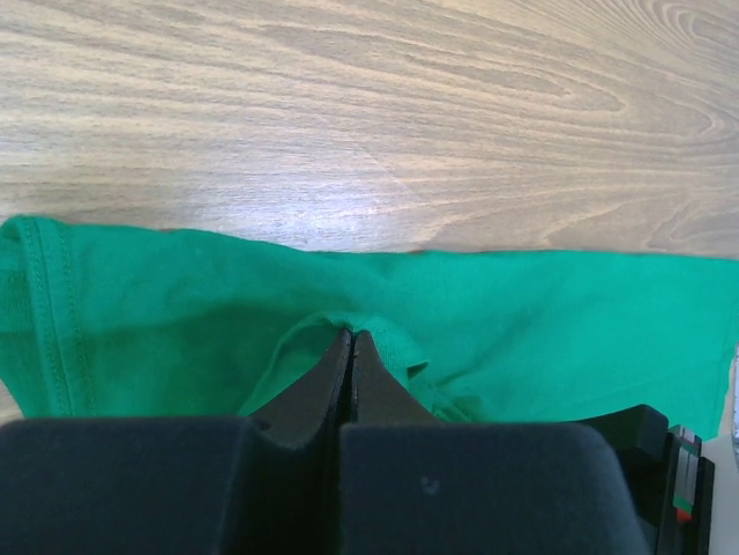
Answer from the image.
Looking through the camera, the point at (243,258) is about 18.4 centimeters away.
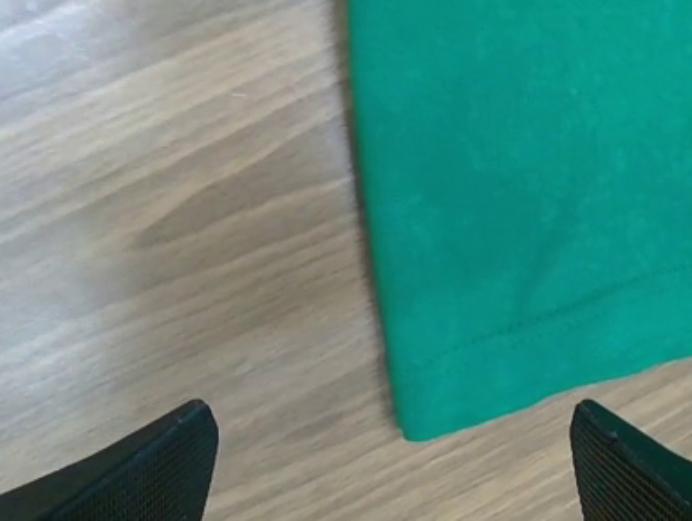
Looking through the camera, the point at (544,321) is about 21.2 centimeters away.
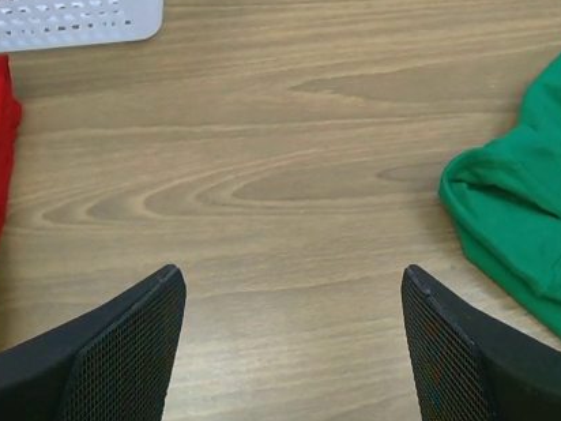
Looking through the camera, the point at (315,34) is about 39.1 centimeters away.
